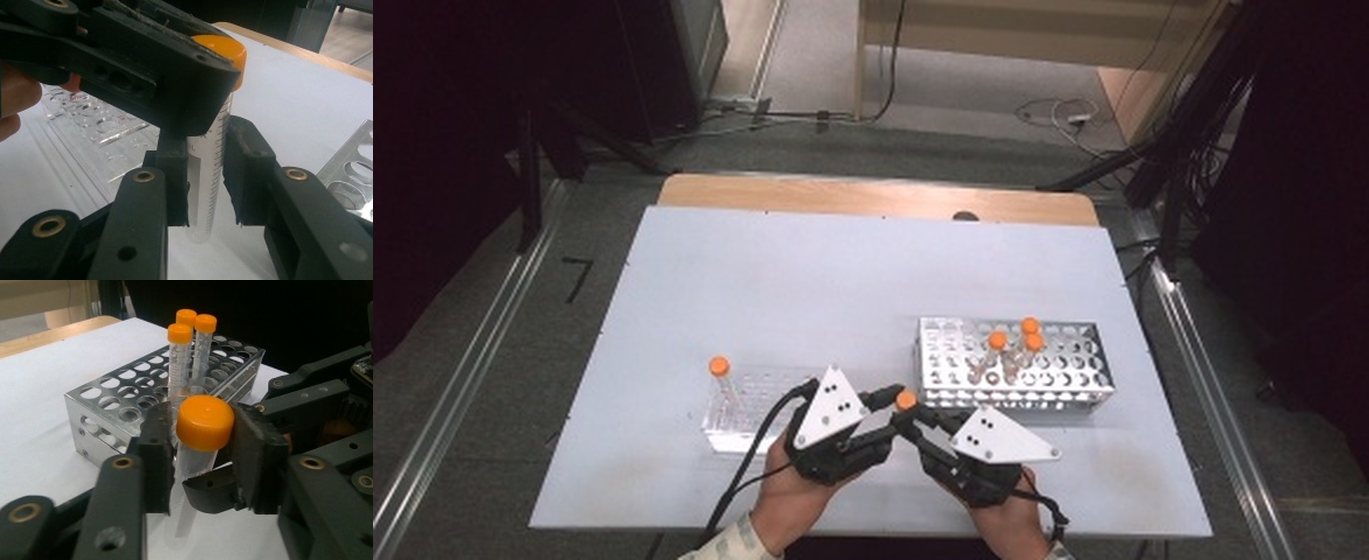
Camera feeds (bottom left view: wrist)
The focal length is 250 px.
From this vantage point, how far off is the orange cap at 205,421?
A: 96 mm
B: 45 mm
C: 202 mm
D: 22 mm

A

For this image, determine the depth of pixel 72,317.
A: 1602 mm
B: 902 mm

A

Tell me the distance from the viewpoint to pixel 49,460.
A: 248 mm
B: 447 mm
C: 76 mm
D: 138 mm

A

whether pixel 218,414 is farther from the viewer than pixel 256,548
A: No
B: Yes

A

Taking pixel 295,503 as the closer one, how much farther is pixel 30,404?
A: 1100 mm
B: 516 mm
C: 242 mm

C

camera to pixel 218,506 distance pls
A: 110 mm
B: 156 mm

A

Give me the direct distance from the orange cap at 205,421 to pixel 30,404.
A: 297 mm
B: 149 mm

A

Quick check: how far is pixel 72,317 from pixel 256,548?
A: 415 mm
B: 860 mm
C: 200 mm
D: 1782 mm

D

